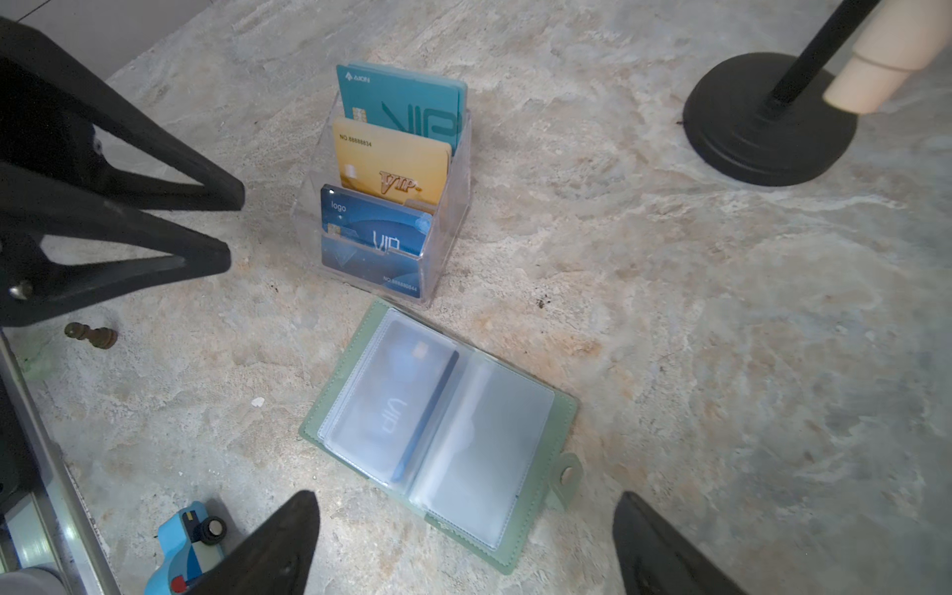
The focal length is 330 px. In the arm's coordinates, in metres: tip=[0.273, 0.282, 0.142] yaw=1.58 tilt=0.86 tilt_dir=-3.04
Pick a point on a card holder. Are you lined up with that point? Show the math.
Card holder: pixel (461, 451)
Spot straight below the gripper: (476, 486)
Error right in the image: about -0.009 m
Error up in the image: about 0.019 m
Image right, in the arm's axes = (cos(yaw), sin(yaw)) = (cos(1.58), sin(1.58)) = (-0.009, 1.000)
Image up, in the arm's axes = (-sin(yaw), cos(yaw)) = (-1.000, -0.009)
Move = error right * image right + error up * image up = -0.009 * (-0.009, 1.000) + 0.019 * (-1.000, -0.009) = (-0.019, -0.009) m
New position = tip + move = (0.273, 0.282) + (-0.019, -0.009) = (0.254, 0.273) m
Distance to move = sqrt((-0.019)^2 + (-0.009)^2) = 0.021 m
Lined up (within 0.02 m)? 0.021 >= 0.02, so no
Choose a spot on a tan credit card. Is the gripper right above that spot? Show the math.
Tan credit card: pixel (394, 166)
Spot straight below the gripper: (476, 486)
Error right in the image: about -0.047 m
Error up in the image: about 0.186 m
Image right, in the arm's axes = (cos(yaw), sin(yaw)) = (cos(1.58), sin(1.58)) = (-0.009, 1.000)
Image up, in the arm's axes = (-sin(yaw), cos(yaw)) = (-1.000, -0.009)
Move = error right * image right + error up * image up = -0.047 * (-0.009, 1.000) + 0.186 * (-1.000, -0.009) = (-0.186, -0.049) m
New position = tip + move = (0.273, 0.282) + (-0.186, -0.049) = (0.087, 0.233) m
Distance to move = sqrt((-0.186)^2 + (-0.049)^2) = 0.192 m
Lined up (within 0.02 m)? 0.192 >= 0.02, so no
